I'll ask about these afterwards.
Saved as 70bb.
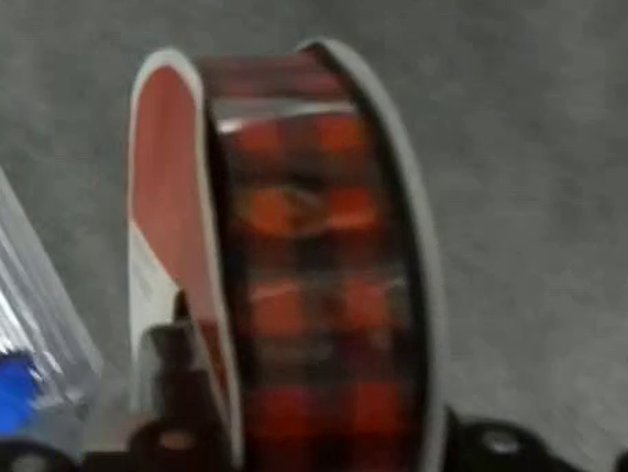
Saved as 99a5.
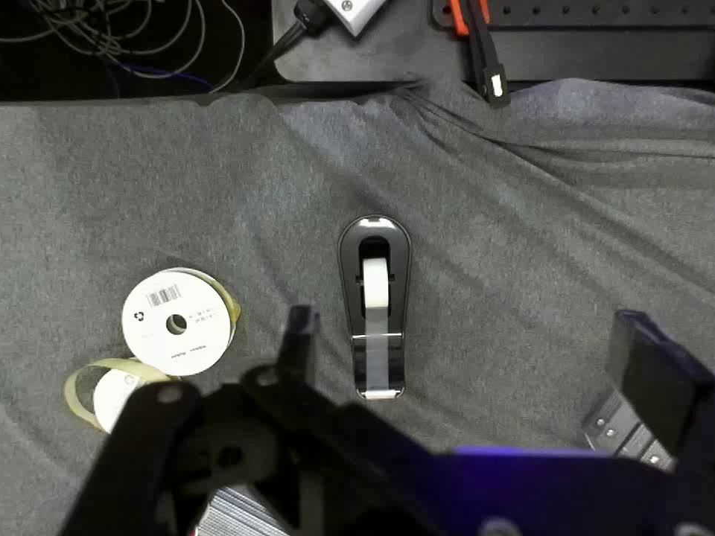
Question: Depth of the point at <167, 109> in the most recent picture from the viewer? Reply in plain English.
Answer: The range from the camera to the point at <167, 109> in the most recent picture is 49.3 centimetres.

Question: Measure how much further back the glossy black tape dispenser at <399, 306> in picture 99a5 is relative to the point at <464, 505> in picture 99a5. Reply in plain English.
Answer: Relative to the point at <464, 505> in picture 99a5, the glossy black tape dispenser at <399, 306> in picture 99a5 is further back by 39.8 centimetres.

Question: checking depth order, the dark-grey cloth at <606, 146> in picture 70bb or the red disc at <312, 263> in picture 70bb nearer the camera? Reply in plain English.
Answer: Weighing the dark-grey cloth at <606, 146> in picture 70bb against the red disc at <312, 263> in picture 70bb for camera distance, the nearer is the red disc.

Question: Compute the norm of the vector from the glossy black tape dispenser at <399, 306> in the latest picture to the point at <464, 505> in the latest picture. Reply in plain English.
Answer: Straight-line distance, the glossy black tape dispenser at <399, 306> in the latest picture to the point at <464, 505> in the latest picture: 39.9 centimetres.

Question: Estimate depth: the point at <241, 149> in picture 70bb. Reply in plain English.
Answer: The range from the camera to the point at <241, 149> in picture 70bb is 13.6 centimetres.

